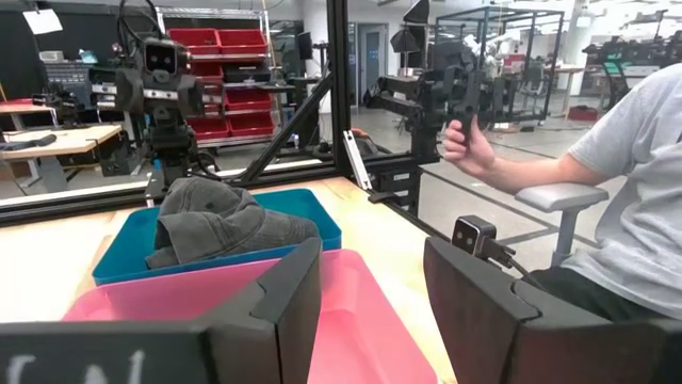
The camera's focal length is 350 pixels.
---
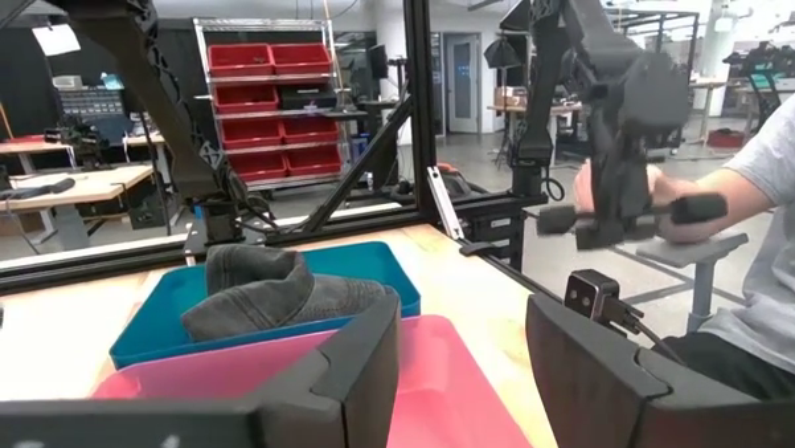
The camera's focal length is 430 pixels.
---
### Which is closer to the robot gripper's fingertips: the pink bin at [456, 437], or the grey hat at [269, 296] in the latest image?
pink bin

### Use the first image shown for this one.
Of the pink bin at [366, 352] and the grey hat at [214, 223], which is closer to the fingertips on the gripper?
pink bin

